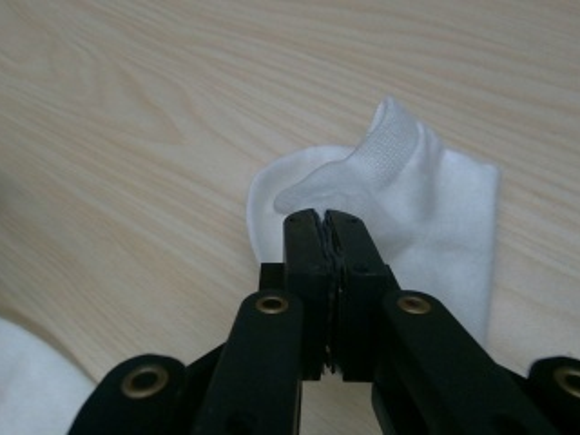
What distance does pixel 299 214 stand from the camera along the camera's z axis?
0.106 m

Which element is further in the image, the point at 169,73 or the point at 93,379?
the point at 169,73

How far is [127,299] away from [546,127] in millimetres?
201

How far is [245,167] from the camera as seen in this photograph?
18.5 centimetres

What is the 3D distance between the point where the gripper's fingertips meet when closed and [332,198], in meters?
0.044

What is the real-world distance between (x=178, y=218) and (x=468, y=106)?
0.147 meters

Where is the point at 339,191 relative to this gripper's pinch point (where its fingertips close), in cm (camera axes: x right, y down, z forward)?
(1.2, -1.7, 4.4)

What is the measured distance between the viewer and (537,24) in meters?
0.209

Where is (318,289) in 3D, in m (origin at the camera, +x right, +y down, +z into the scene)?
(0.006, 0.014, 0.078)

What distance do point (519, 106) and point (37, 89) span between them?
25.7 centimetres

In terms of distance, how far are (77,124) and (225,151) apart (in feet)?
0.281

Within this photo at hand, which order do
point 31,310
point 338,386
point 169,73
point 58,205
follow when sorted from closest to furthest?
point 338,386
point 31,310
point 58,205
point 169,73

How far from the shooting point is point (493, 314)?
0.146 meters

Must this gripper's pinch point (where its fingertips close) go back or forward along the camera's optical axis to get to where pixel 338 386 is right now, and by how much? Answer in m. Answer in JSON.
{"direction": "forward", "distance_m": 0.029}

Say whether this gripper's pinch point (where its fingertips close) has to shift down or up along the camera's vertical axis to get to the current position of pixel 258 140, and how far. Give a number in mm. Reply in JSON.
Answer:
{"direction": "up", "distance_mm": 44}

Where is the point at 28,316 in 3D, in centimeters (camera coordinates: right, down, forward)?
(-11.0, 4.2, 16.3)

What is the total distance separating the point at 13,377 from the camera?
151 mm

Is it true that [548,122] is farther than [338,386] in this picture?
Yes

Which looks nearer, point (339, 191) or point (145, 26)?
point (339, 191)

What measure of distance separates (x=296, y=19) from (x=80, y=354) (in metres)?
0.203

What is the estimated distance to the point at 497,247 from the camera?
0.517 ft

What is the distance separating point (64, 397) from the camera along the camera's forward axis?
146mm

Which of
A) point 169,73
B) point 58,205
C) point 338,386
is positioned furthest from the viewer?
point 169,73

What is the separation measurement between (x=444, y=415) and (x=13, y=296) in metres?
0.183

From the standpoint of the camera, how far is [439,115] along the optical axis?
189 mm

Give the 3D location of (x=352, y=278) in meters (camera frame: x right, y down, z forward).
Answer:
(0.012, 0.012, 0.076)

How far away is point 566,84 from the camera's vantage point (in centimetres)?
19.1
